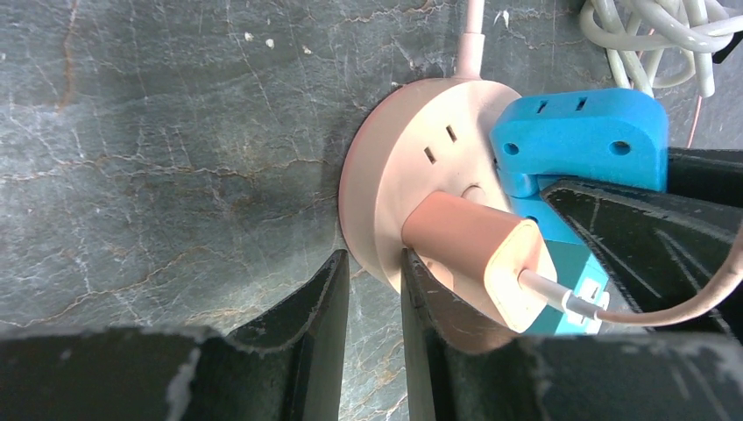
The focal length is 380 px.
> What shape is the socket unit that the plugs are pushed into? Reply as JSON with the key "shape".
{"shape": "round"}
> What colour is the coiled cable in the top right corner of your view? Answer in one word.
White
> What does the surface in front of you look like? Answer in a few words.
Dark grey, stone-like, with cracks
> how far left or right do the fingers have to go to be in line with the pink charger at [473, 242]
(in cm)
right by 3.3 cm
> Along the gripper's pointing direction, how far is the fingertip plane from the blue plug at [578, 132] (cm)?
1.8 cm
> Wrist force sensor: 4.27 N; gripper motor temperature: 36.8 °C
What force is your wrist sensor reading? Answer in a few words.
4.27 N
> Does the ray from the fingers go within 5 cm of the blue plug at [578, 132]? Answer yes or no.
no
